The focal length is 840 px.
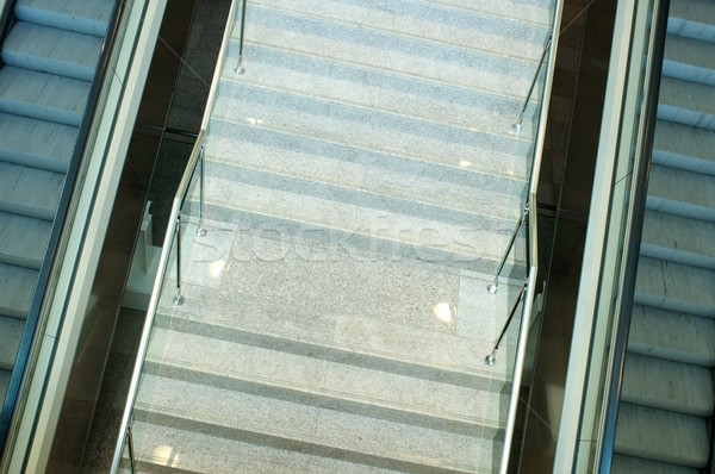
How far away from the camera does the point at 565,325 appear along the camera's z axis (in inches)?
228

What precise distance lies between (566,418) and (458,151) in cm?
205

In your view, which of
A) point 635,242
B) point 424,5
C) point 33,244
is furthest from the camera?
point 424,5

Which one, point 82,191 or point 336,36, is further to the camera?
point 336,36

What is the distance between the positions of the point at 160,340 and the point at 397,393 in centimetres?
159

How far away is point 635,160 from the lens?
4863 mm

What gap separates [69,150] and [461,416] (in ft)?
10.4

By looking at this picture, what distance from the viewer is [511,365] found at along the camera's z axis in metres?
5.06

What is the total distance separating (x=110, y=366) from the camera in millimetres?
7008

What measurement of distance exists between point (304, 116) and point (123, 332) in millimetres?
2716

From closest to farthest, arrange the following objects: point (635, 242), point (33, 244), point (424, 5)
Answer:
1. point (635, 242)
2. point (33, 244)
3. point (424, 5)

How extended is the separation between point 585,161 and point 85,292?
11.8 feet

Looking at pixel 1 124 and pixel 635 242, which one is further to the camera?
pixel 1 124

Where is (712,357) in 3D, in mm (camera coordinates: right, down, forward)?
(2298, 784, 5438)

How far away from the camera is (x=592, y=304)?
17.5 ft

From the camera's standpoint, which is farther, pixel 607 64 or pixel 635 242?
pixel 607 64

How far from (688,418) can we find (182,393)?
3.28m

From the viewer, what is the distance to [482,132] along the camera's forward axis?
20.2 feet

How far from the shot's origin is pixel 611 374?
4.52m

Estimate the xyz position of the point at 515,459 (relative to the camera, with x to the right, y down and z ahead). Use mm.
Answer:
(1313, 1848, 6977)

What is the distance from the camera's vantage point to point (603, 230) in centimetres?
543

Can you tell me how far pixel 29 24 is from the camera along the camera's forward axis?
19.7 feet

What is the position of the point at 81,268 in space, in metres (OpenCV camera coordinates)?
(-1.74, 0.20, 5.30)
